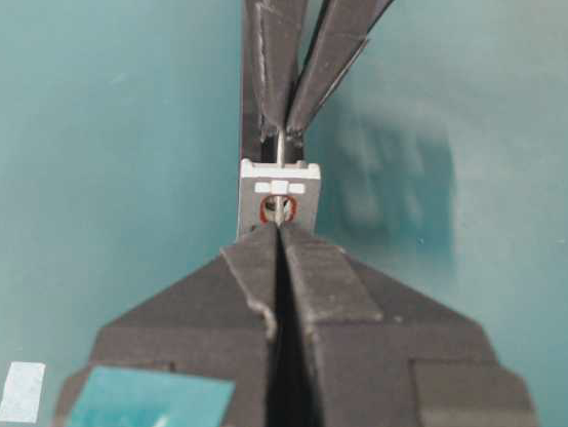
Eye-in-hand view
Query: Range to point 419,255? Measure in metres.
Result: 0.227
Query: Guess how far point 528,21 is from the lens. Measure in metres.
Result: 0.318
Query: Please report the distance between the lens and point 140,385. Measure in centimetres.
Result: 7.2
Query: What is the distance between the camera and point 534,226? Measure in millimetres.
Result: 238
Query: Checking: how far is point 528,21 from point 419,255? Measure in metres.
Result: 0.155
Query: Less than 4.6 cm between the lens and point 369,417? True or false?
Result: False.
